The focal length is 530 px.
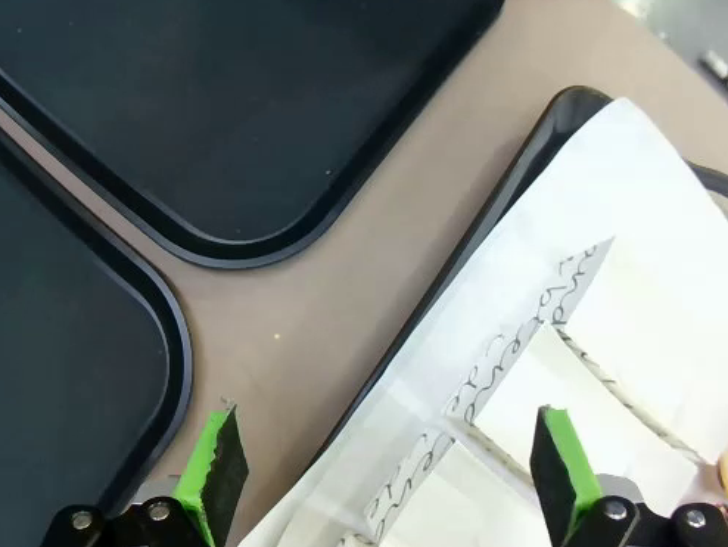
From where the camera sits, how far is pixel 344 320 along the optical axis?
0.854 ft

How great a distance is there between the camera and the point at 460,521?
7.74 inches

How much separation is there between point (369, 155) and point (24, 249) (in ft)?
0.633

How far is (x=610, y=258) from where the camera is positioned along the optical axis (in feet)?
0.715

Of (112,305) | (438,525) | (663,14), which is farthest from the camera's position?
(663,14)

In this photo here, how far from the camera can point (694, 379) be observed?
0.217m

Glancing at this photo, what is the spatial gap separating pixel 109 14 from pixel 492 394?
0.981 feet

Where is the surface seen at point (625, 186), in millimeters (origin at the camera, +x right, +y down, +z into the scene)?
(145, -49, 270)

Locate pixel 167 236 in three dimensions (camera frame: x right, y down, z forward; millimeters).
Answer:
(-99, -18, 256)

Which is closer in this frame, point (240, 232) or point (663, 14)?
point (240, 232)

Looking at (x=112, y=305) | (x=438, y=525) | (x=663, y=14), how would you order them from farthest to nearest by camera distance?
1. (x=663, y=14)
2. (x=112, y=305)
3. (x=438, y=525)

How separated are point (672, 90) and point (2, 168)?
0.426 m

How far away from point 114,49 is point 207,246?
0.136 metres

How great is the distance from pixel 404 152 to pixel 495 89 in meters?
0.070

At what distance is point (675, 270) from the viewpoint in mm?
267

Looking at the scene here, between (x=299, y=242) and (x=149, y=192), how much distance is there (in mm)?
83

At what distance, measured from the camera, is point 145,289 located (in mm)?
250

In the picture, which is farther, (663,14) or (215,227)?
(663,14)

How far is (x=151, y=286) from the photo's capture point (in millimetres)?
251

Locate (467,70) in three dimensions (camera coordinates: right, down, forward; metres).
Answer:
(0.060, -0.118, 0.290)

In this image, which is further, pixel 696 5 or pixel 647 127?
pixel 696 5

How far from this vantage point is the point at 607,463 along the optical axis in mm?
205

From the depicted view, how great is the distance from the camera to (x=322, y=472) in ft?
0.681
